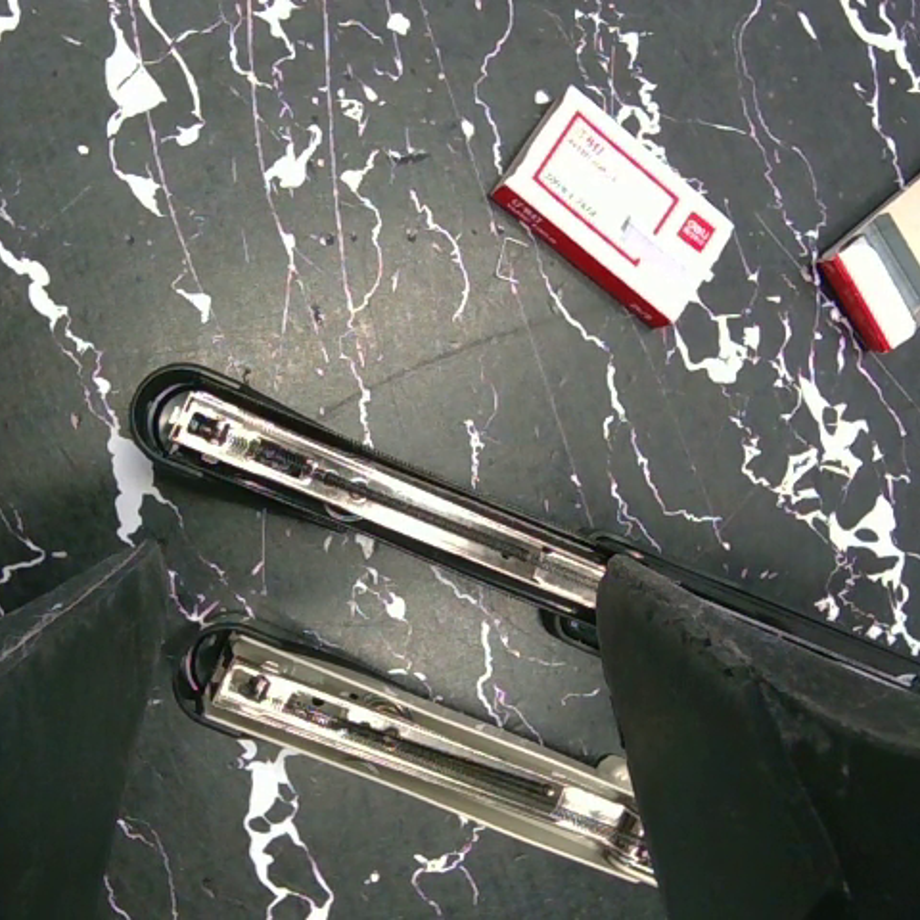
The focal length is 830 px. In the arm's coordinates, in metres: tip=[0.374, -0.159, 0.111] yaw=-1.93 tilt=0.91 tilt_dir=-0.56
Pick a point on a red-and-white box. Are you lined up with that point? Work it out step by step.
Red-and-white box: pixel (597, 196)
Spot straight below the gripper: (297, 529)
Offset right in the picture ≈ 0.087 m
Offset up in the picture ≈ 0.100 m
Picture right, in the arm's axes = (cos(yaw), sin(yaw)) = (cos(-1.93), sin(-1.93)) = (-0.352, -0.936)
Picture up, in the arm's axes = (-sin(yaw), cos(yaw)) = (0.936, -0.352)
Move = offset right * picture right + offset up * picture up = 0.087 * (-0.352, -0.936) + 0.100 * (0.936, -0.352) = (0.063, -0.117) m
Target = tip + move = (0.374, -0.159) + (0.063, -0.117) = (0.437, -0.276) m
Length of the move = sqrt(0.063^2 + (-0.117)^2) = 0.133 m
Lined up (within 0.02 m)? 0.133 >= 0.02, so no
